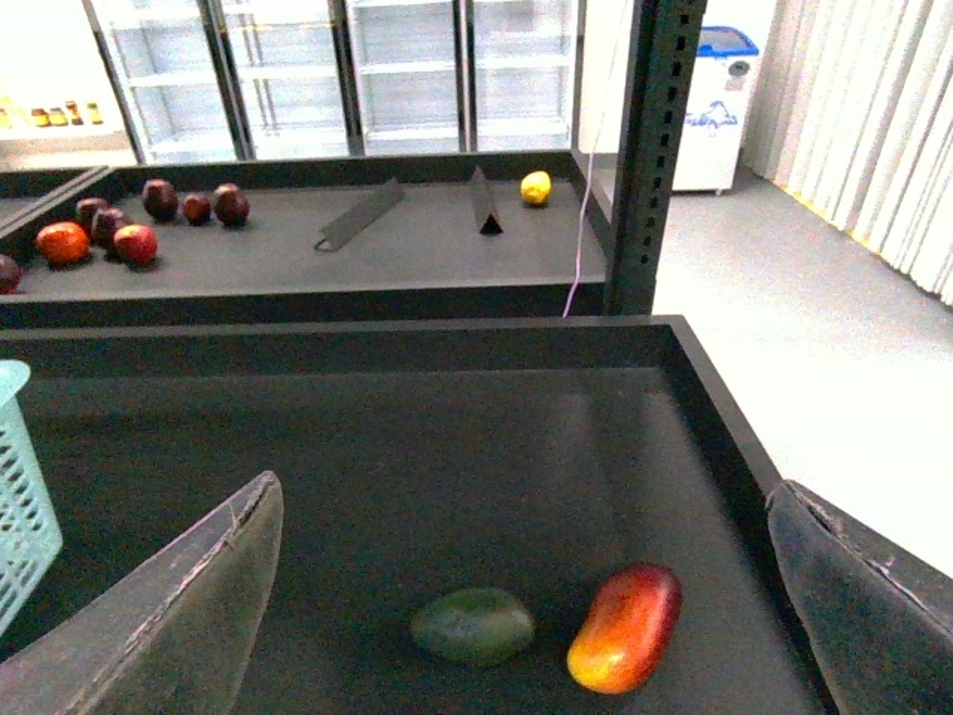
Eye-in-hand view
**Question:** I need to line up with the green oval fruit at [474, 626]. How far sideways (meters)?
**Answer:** 0.011 meters left.

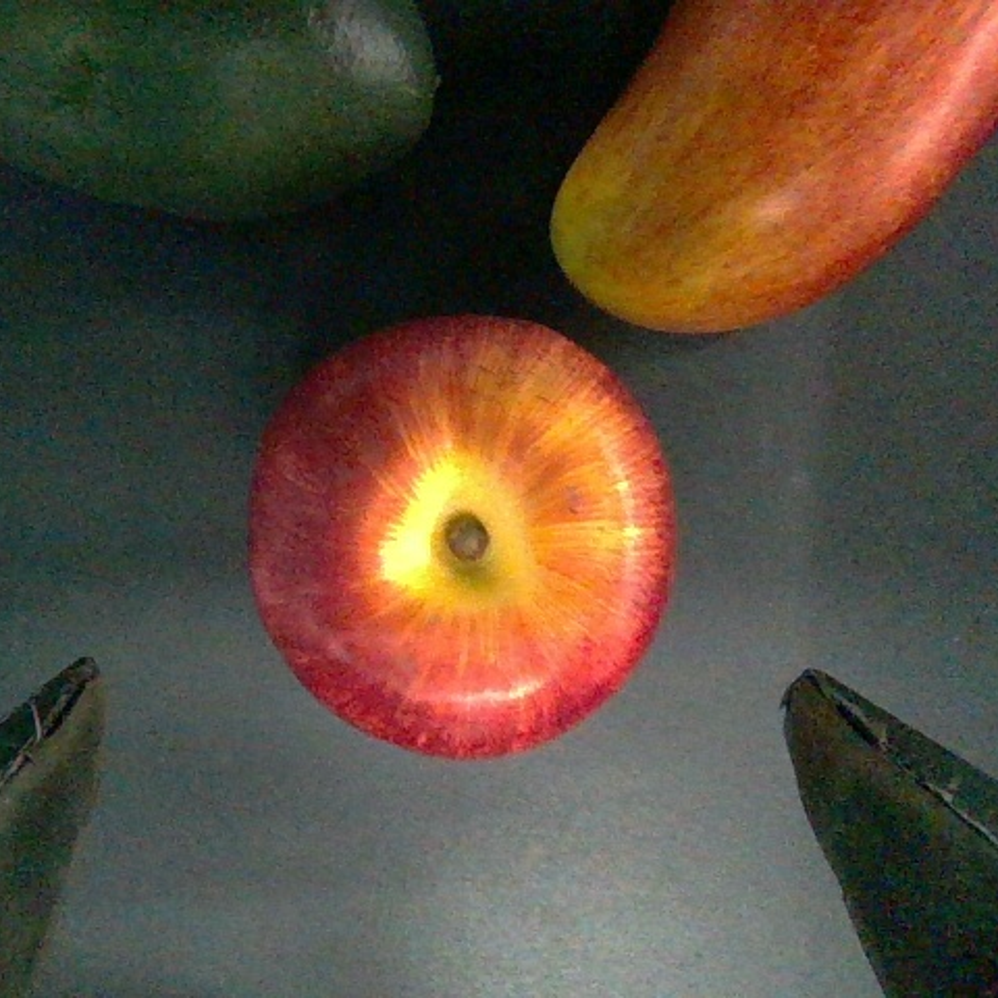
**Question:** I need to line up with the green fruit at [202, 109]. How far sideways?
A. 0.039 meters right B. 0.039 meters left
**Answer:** B

